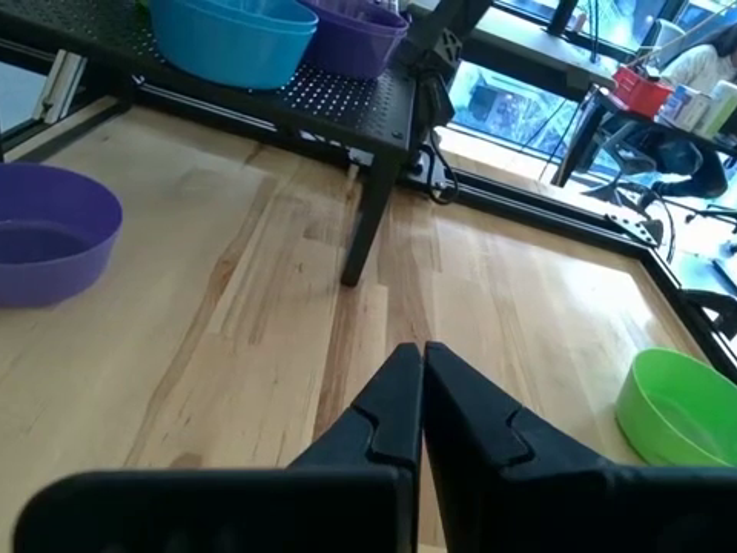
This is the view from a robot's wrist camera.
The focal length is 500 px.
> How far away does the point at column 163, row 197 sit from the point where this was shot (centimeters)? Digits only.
45.9
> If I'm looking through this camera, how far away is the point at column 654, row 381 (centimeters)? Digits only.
42.9
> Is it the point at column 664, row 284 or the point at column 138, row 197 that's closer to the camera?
point at column 138, row 197
